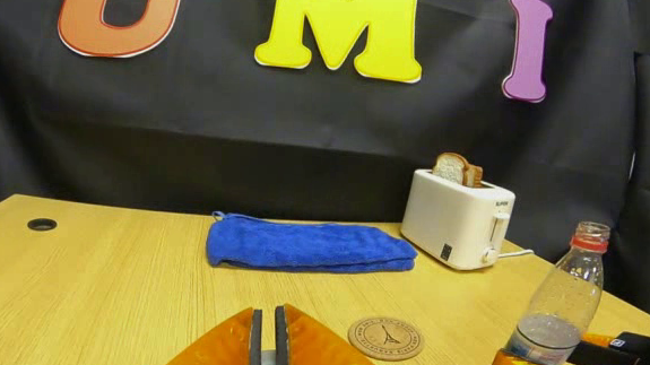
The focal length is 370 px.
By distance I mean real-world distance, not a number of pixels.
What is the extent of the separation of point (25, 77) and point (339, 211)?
0.731 m

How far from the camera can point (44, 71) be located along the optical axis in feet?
1.727

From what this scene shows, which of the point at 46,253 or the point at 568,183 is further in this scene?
the point at 568,183

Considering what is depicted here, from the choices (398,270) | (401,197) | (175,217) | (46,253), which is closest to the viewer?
(46,253)

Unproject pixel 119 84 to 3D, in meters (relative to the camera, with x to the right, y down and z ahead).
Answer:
(-0.382, -0.208, 0.575)

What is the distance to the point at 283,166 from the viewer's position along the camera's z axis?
2.213 ft

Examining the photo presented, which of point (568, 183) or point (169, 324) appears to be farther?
point (568, 183)

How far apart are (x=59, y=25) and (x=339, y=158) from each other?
660mm

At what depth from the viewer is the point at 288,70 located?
25.36 inches

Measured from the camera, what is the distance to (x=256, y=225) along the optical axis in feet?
1.948

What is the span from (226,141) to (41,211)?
386mm

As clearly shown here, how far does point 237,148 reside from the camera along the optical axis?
64.6 cm

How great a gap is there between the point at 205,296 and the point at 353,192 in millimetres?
403

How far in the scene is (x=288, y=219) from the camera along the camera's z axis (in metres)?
0.714

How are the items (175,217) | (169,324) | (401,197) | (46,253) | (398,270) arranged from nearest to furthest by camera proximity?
(169,324), (46,253), (398,270), (175,217), (401,197)

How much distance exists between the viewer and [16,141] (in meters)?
0.551

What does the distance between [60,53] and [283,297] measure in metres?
0.659

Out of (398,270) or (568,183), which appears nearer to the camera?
(398,270)

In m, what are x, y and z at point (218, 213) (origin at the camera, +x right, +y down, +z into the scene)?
(-0.185, 0.063, 0.615)

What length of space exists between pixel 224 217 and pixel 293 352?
520 mm

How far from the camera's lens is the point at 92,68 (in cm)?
55.7

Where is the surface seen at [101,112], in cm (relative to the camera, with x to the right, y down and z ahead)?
(-41.8, -14.7, 57.3)

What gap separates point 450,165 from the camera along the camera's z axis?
64.4cm
